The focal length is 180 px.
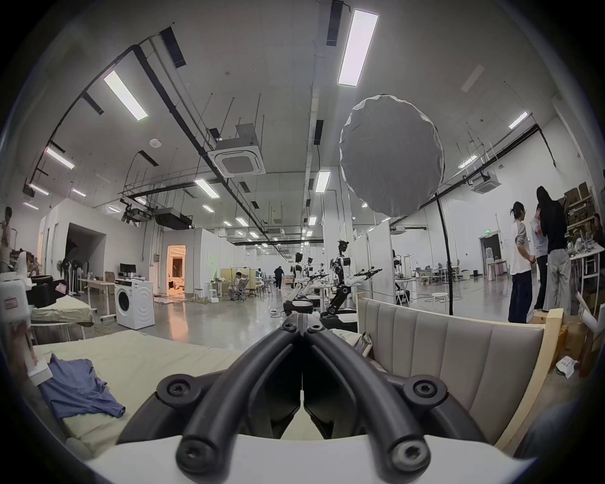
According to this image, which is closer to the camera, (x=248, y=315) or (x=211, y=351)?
(x=211, y=351)

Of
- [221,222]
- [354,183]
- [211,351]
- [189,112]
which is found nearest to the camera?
[211,351]

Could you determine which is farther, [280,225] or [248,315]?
[280,225]

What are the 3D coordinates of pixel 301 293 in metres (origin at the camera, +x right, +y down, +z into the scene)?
(-0.036, 1.351, 4.594)

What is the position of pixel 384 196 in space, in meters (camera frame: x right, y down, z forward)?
(0.578, -0.325, 1.148)

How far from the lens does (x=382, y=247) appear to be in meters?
2.899

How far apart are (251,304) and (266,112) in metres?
5.951

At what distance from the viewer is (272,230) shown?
837.9 cm

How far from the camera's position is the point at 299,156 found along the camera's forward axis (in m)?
6.064

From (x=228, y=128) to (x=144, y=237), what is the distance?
5.858m

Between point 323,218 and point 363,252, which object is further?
point 323,218

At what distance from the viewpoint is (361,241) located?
3892mm

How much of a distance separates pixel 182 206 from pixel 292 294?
634.6cm

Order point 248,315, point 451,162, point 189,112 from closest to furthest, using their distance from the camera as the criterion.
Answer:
1. point 189,112
2. point 248,315
3. point 451,162

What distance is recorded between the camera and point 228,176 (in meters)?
3.799

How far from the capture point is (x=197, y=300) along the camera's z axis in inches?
232.27

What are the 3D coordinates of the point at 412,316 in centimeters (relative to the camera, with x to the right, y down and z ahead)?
(42.5, 28.8, 57.3)

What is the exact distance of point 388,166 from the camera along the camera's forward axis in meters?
1.019

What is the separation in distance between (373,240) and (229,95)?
492.7 centimetres

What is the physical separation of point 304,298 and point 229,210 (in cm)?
558.2

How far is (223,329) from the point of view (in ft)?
9.645

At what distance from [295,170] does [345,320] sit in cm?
613.1

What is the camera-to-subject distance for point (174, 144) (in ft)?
14.313
